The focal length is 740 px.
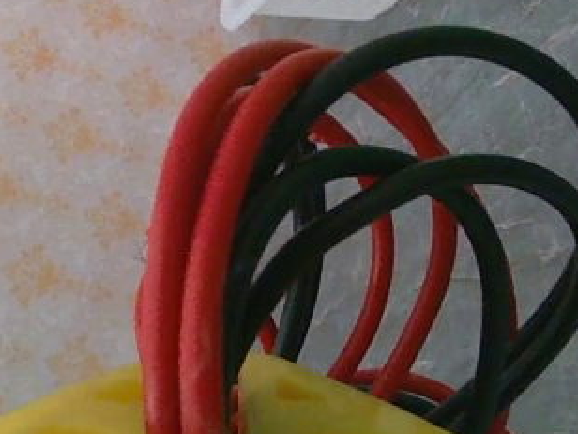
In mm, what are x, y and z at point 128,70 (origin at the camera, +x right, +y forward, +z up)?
(-171, 759, 156)

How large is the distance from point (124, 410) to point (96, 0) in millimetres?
745

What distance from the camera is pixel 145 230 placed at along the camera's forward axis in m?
0.741

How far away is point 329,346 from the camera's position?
48.4cm

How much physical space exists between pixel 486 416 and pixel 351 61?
5.6 centimetres

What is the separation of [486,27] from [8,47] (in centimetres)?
49.4

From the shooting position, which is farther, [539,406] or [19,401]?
[19,401]

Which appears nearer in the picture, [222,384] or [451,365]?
[222,384]

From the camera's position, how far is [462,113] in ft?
1.358

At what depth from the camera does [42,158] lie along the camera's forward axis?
0.703 metres

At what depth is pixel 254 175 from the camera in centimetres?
6.8

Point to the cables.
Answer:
(207, 237)

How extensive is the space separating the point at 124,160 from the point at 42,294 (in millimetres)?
155

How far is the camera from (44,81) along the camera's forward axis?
2.344 feet

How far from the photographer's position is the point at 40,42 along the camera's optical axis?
0.718 m

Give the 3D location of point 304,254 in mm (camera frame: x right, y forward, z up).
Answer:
(2, 82, -4)

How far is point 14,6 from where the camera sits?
2.328 ft

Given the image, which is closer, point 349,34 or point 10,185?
point 349,34
